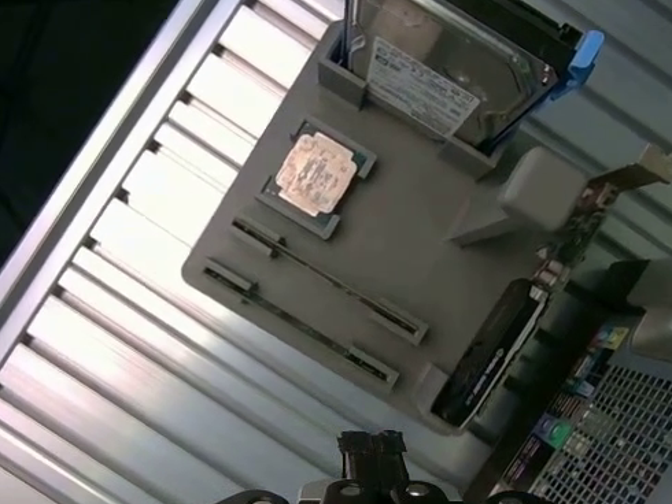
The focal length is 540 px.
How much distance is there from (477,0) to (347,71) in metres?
0.12

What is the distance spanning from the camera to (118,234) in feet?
1.23

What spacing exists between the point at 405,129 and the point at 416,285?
0.346 feet

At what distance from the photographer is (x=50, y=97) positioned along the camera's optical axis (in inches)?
46.64

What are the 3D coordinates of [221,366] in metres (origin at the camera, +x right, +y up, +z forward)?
(-0.079, -0.079, 0.367)

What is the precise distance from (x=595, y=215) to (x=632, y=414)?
108 millimetres

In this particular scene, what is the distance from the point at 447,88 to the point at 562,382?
0.675 feet

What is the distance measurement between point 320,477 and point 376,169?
214 millimetres

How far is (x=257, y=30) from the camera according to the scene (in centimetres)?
38.1

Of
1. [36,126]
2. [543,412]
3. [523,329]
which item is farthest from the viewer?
[36,126]

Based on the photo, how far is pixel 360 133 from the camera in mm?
369

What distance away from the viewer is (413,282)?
362mm

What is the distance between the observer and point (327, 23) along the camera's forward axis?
38.1cm

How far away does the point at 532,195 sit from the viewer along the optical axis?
23.0 centimetres

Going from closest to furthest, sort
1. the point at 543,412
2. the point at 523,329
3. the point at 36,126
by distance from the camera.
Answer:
1. the point at 523,329
2. the point at 543,412
3. the point at 36,126

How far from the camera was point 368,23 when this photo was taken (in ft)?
0.88

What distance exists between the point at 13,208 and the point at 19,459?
3.193 feet

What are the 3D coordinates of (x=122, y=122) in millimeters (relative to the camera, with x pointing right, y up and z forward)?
(-146, 89, 377)

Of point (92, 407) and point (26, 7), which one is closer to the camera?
point (92, 407)

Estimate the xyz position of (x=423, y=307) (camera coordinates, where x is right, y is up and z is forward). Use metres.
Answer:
(0.059, -0.038, 0.361)

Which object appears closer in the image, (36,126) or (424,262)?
(424,262)

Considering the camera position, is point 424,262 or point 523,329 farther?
point 424,262

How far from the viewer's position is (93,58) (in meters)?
1.19
